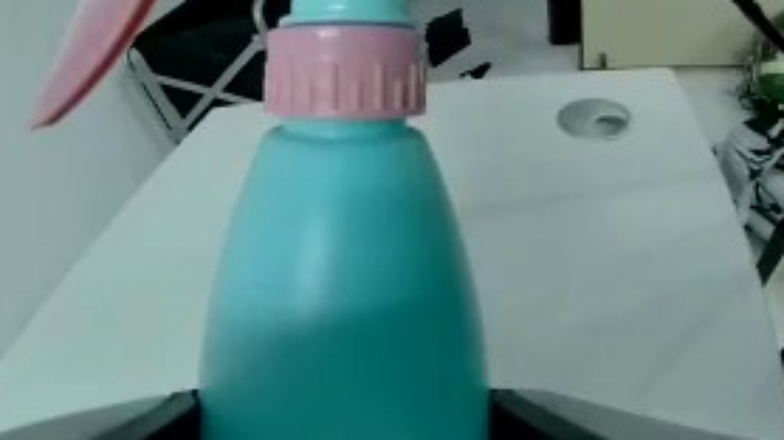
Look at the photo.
Can you estimate how long the pink collar is? Report lengths in mm.
=> 26
Judging by the image, how wide do you think the pink collar is? Report lengths in mm.
=> 15
the depth at the pink collar? Report lengths in mm.
=> 65
